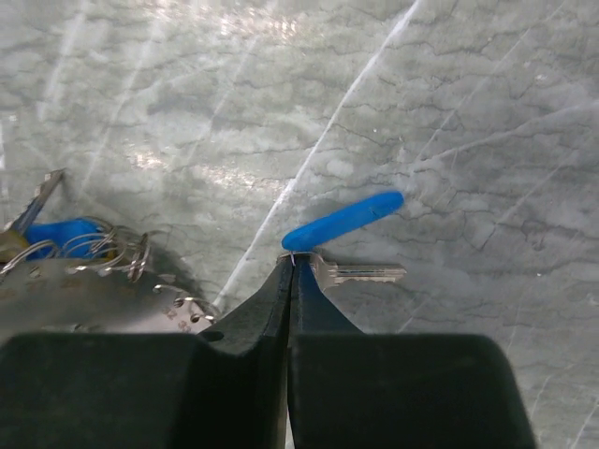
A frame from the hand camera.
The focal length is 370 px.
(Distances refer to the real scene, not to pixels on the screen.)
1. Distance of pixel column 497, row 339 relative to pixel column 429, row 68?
roughly 0.114 m
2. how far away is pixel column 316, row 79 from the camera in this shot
roughly 0.134 m
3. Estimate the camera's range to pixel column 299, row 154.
roughly 0.144 m
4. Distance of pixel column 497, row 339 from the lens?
roughly 0.156 m
